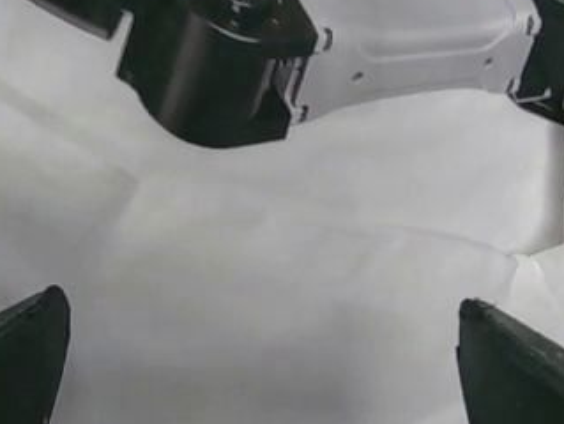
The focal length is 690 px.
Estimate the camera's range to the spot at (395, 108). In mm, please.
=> 222 mm
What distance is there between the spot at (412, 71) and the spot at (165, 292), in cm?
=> 10.7 cm
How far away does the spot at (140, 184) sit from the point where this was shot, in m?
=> 0.182 m
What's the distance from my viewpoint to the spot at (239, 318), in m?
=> 0.197 m
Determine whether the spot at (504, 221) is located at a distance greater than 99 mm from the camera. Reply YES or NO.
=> YES
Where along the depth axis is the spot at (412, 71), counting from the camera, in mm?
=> 224 mm
